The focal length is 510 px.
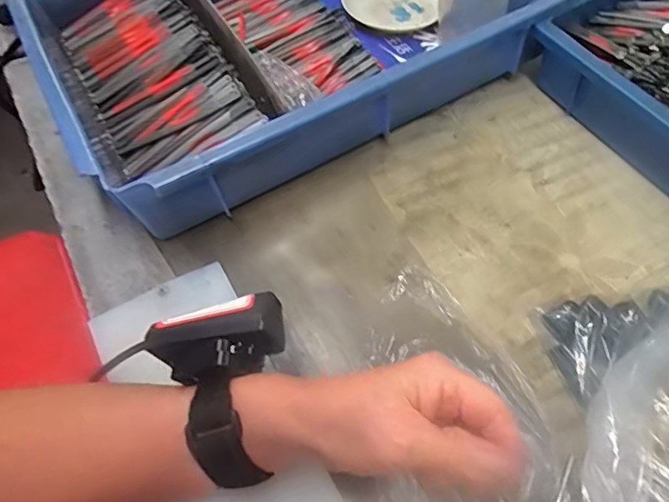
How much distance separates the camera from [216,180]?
37.1 cm

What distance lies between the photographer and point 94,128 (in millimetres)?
427

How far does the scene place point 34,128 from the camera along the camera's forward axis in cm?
50.1

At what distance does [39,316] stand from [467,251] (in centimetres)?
47.3

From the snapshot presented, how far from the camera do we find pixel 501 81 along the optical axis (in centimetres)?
47.8

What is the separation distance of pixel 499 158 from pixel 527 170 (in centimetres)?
2.7

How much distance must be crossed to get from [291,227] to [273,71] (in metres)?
0.135

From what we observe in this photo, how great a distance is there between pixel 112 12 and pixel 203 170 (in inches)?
10.03

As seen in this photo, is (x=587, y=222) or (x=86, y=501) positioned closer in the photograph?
(x=86, y=501)

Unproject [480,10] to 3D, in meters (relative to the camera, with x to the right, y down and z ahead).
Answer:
(0.141, -0.233, 0.459)

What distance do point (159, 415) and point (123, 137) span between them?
0.227 meters

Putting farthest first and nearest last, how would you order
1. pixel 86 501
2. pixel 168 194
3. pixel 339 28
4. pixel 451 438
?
pixel 339 28
pixel 168 194
pixel 86 501
pixel 451 438

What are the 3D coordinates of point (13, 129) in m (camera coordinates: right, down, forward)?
(-0.739, -0.289, 1.291)

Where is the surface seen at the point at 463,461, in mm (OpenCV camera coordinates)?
(62, 100, 242)

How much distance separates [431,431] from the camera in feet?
0.806

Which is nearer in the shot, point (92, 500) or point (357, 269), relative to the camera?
point (92, 500)

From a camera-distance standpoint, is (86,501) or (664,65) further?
(664,65)

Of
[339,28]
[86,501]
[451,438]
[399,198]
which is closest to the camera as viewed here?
[451,438]

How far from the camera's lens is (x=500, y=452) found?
0.243 meters

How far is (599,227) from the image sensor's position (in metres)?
0.389

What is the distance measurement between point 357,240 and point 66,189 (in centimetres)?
24.9

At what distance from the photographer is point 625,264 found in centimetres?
37.2

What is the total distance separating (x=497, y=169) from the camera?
431 mm
